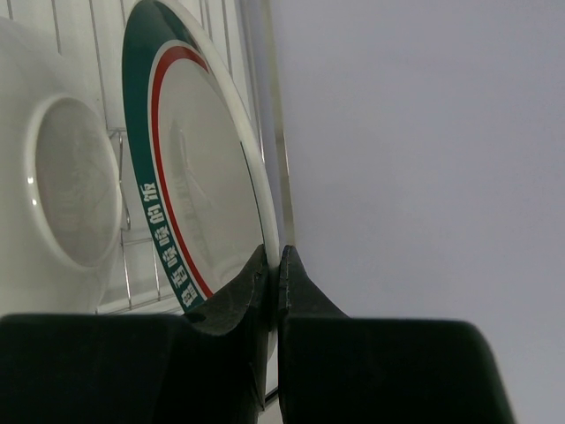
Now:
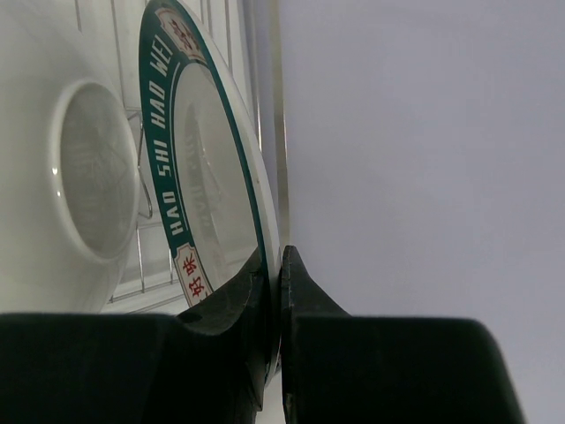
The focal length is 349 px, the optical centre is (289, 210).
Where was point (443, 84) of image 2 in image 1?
[428, 96]
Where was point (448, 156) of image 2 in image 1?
[439, 161]
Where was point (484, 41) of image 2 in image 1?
[460, 56]
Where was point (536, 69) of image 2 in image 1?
[508, 76]
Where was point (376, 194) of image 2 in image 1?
[375, 203]
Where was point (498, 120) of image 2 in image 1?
[480, 124]
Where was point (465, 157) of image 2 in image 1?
[454, 161]
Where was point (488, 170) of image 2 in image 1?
[476, 171]
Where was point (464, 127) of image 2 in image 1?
[451, 133]
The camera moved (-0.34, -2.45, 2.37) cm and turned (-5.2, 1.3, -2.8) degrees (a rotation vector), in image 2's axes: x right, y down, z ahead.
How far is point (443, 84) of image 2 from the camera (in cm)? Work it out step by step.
Match in image 1: (428, 96)
Lens distortion: small
Without the rotation = (428, 96) rotated by (5.2, -1.3, 2.8) degrees = (430, 68)
Disparity in y = 68 − 84 = -16 px
Pixels from centre = 68 − 210 = -142 px
Depth = (focal length × move down − pixels from centre × move ahead) / disparity = (349 × (-2.45) − (-142) × 2.37) / (-16) = (-855.05 − (-336.54)) / (-16) = -518.51 / (-16) = 32.4 cm
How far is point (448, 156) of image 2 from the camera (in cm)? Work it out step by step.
Match in image 1: (439, 161)
Lens distortion: small
Without the rotation = (439, 161) rotated by (5.2, -1.3, 2.8) degrees = (435, 136)
Disparity in y = 136 − 156 = -20 px
Pixels from centre = 136 − 210 = -74 px
Depth = (focal length × move down − pixels from centre × move ahead) / disparity = (349 × (-2.45) − (-74) × 2.37) / (-20) = (-855.05 − (-175.38)) / (-20) = -679.67 / (-20) = 34.0 cm
